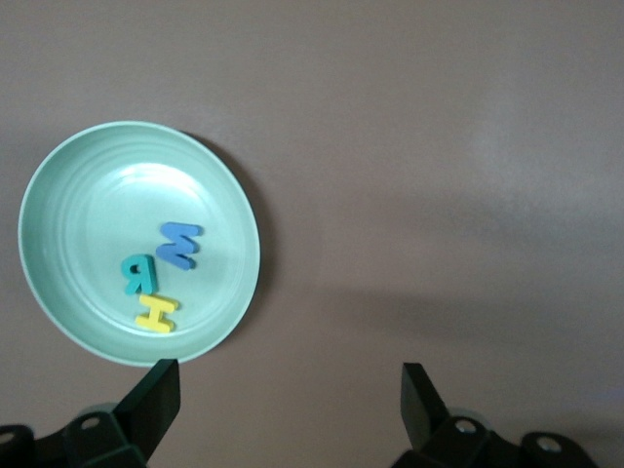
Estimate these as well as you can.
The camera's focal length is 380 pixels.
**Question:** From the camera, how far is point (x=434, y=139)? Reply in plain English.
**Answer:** Its depth is about 299mm.

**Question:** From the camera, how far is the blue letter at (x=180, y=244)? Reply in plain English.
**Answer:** Its depth is about 316mm.

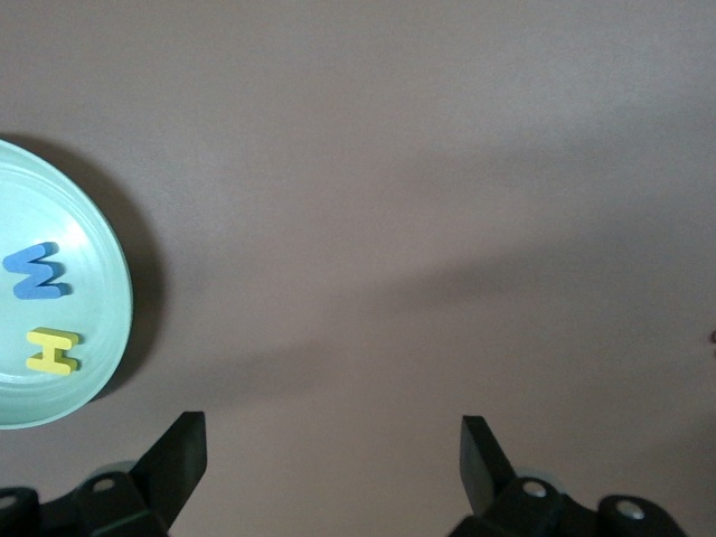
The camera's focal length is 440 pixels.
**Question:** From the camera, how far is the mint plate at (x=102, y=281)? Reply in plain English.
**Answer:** Its depth is about 298mm.

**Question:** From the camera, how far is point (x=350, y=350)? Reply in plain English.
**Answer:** Its depth is about 320mm.

